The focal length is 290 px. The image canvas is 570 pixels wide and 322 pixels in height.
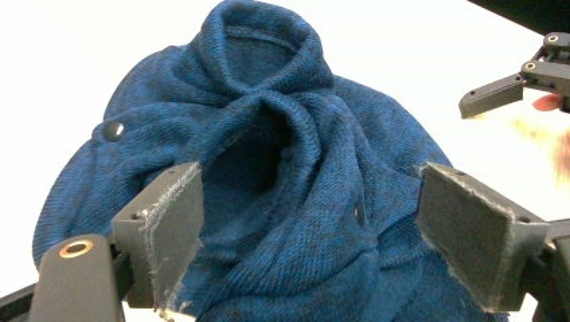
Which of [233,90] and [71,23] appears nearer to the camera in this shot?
[233,90]

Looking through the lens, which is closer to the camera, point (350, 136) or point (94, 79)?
point (350, 136)

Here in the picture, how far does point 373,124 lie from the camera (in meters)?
0.18

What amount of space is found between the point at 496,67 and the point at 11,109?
1.259ft

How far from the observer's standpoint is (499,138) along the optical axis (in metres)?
0.23

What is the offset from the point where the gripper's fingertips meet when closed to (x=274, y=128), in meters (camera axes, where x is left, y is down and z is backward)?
(0.014, -0.023, -0.026)

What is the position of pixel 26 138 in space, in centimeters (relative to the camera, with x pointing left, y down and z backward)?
(15.4, -1.3, -17.2)

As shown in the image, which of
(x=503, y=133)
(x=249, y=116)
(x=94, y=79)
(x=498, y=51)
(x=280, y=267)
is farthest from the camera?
(x=498, y=51)

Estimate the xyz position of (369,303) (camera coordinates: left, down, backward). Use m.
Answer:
(-0.036, 0.062, -0.126)

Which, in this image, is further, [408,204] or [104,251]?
[408,204]

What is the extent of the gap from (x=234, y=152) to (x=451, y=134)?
0.17 m

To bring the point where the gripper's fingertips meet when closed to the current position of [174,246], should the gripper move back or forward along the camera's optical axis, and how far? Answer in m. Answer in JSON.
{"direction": "back", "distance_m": 0.035}

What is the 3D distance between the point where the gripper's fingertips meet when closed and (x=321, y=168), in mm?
13

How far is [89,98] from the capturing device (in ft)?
0.63

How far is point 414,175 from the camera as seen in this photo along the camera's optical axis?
0.17 meters

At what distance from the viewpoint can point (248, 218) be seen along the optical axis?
0.484 feet

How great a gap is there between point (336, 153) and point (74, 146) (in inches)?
6.17

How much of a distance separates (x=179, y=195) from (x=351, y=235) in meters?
0.07

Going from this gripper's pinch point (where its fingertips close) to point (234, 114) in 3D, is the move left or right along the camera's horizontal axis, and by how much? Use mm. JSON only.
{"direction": "left", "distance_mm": 31}

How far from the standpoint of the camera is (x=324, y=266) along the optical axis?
109mm

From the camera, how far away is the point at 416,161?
6.64 inches

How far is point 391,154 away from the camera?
17.2cm

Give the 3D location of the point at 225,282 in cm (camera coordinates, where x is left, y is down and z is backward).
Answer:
(2.1, 4.3, -10.4)

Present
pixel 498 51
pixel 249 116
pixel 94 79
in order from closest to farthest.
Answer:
1. pixel 249 116
2. pixel 94 79
3. pixel 498 51

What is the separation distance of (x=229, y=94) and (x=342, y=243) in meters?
0.09

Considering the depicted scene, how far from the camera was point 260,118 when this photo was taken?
13.1 cm

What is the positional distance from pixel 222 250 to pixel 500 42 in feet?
1.10
